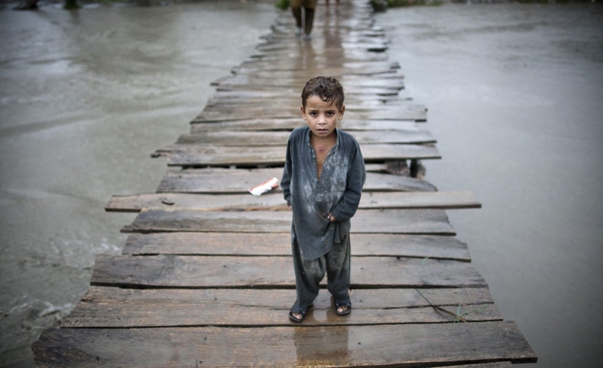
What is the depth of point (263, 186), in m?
2.961
